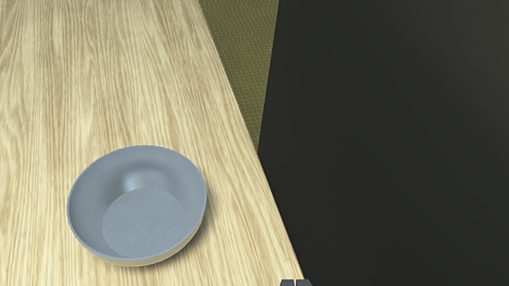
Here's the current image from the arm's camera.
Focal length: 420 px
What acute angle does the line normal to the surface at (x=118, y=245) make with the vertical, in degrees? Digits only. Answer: 0
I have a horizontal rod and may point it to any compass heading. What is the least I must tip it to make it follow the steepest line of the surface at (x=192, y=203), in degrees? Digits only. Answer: 53
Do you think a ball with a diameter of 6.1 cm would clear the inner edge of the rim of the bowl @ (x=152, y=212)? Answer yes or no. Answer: yes
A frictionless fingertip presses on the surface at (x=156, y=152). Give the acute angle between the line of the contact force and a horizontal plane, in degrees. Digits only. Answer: 7
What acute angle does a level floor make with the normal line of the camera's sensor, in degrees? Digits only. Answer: 49
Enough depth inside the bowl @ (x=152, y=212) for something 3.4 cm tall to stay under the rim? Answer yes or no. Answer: yes
